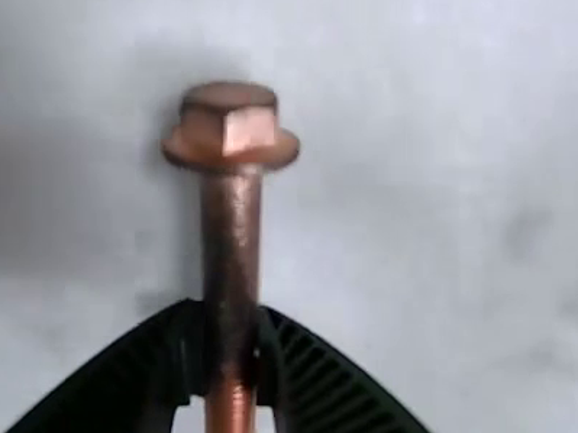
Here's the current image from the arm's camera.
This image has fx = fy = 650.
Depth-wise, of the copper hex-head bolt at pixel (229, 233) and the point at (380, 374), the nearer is the copper hex-head bolt at pixel (229, 233).
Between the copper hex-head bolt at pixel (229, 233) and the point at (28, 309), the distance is 5.2 cm.
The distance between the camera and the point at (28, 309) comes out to 13.4 cm.
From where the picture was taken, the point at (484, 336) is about 13.9 cm away.
